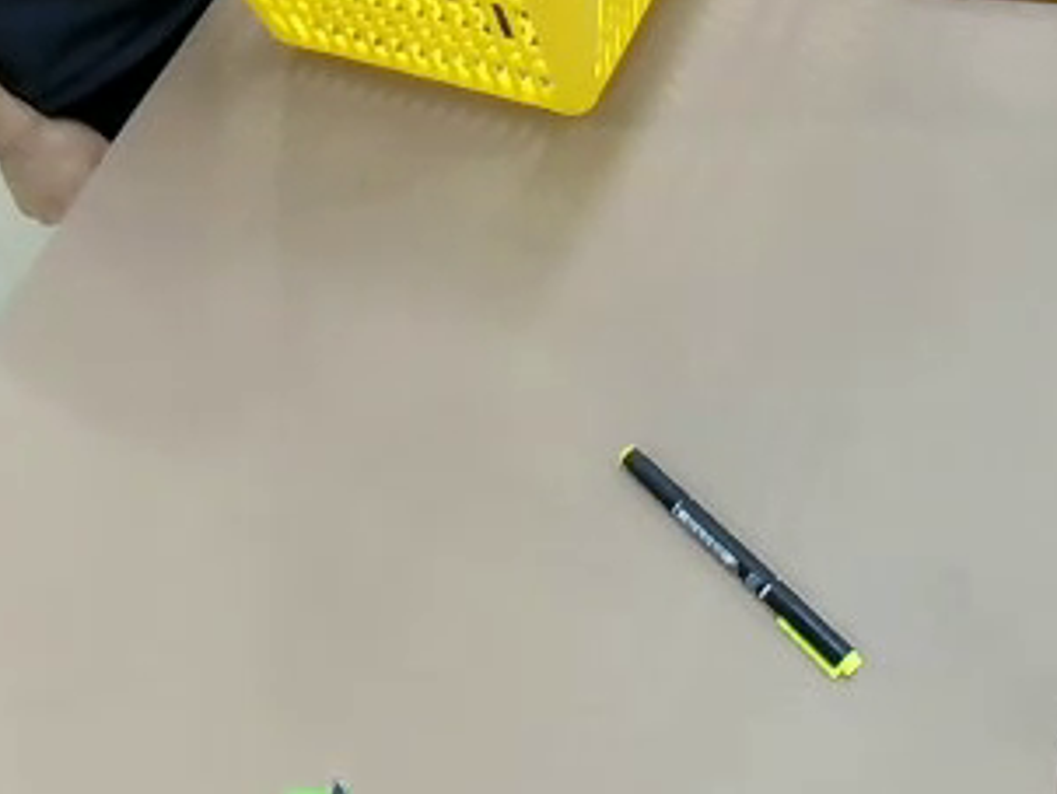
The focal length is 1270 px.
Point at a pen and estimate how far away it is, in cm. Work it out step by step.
Position in the image: (708, 529)
Endpoints: (629, 449), (855, 674)
Size in pixels = sqrt((855 - 629)^2 + (674 - 449)^2) = 319 px
Physical size ≈ 13.4 cm
Depth = focal length * physical size / size in pixels = 1270 * 13.4 / 319 = 53.3 cm
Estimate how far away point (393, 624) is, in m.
0.520
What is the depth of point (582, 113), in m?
0.622
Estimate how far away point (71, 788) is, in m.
0.497
